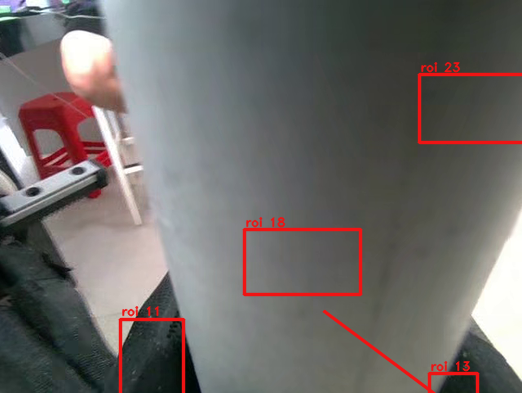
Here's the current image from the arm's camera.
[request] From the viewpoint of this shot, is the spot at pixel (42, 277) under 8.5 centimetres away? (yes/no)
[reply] no
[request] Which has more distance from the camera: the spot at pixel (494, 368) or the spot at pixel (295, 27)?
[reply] the spot at pixel (494, 368)
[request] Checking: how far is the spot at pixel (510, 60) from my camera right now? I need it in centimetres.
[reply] 3.8 centimetres
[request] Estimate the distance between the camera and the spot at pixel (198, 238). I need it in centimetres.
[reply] 5.3 centimetres
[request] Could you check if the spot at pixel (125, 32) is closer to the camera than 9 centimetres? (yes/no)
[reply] yes
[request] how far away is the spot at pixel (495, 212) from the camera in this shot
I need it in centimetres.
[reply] 4.8 centimetres
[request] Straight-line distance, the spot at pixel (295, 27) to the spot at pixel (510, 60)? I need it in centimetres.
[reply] 2.5 centimetres
